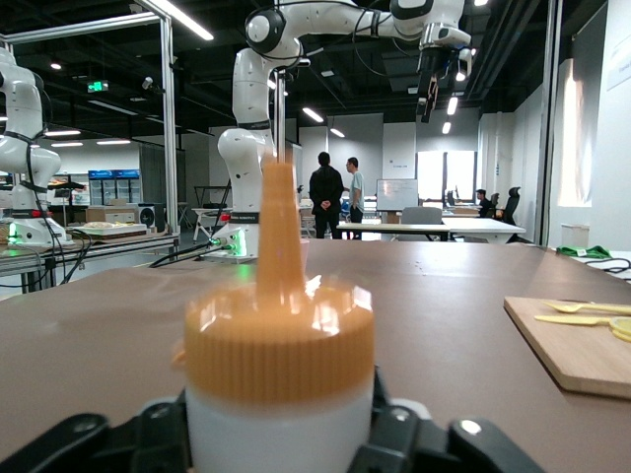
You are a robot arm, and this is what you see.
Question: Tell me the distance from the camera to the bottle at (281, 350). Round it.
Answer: Maybe 9 cm.

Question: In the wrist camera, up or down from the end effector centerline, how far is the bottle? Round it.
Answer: The bottle is 4 cm up.

